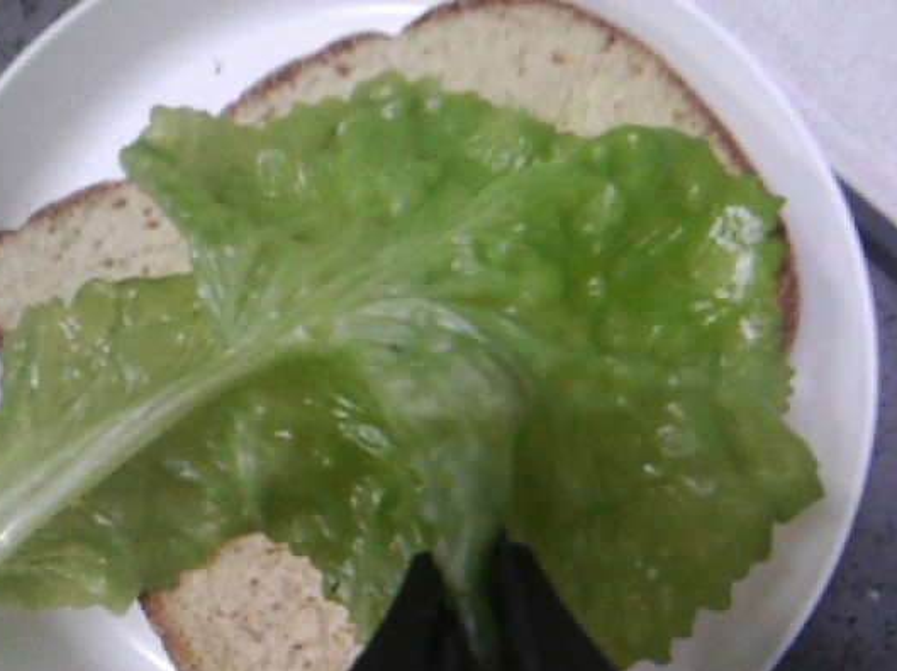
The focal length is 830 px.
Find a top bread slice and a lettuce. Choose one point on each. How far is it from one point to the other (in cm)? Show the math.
Top bread slice: at (258, 648), depth ≈ 14.6 cm
Lettuce: at (458, 321), depth ≈ 11.9 cm
Gap across the image ≈ 6.5 cm
Depth gap = 14.6 − 11.9 = 2.7 cm
Total distance = √(gap across the image² + depth gap²) = √(6.5² + 2.7²) = 7.0 cm
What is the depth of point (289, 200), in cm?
13.7
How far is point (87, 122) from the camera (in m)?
0.177
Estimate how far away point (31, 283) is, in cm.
15.7
